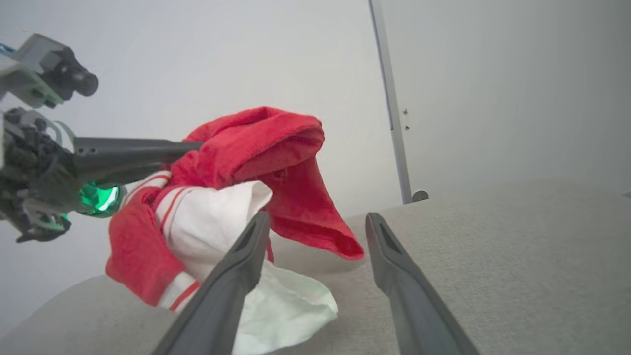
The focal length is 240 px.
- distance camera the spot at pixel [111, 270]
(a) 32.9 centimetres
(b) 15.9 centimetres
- b
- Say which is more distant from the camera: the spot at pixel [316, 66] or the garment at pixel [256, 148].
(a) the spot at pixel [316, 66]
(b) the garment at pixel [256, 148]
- a
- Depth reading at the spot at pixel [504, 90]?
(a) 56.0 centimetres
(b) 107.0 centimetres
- a
